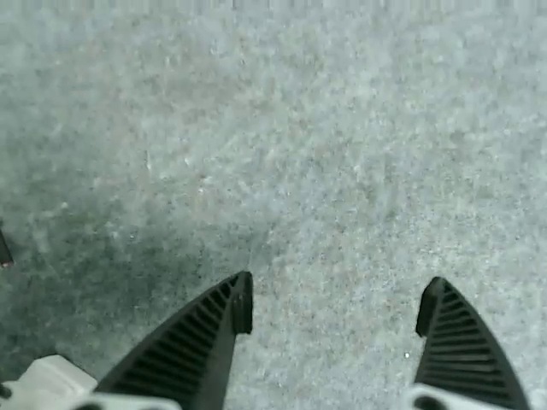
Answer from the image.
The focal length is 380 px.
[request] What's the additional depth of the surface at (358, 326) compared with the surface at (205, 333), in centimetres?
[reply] 10.2 cm
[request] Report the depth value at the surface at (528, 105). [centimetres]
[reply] 22.1 cm
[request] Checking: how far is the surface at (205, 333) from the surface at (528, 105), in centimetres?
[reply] 22.2 cm
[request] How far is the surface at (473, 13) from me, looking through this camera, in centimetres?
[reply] 23.4 cm
